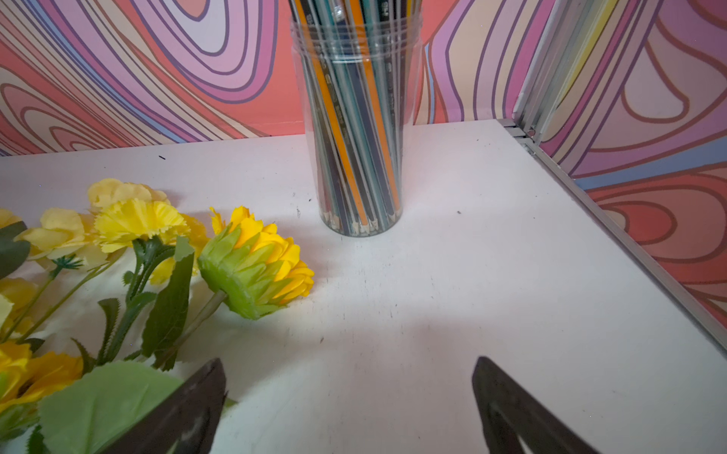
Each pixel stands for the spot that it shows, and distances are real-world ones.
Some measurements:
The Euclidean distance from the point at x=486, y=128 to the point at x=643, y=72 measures 0.146m.
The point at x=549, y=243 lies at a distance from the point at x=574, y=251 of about 0.018m.
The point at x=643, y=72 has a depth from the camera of 0.254m.
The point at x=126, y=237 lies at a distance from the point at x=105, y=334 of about 0.062m.
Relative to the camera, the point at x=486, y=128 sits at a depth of 0.356m.
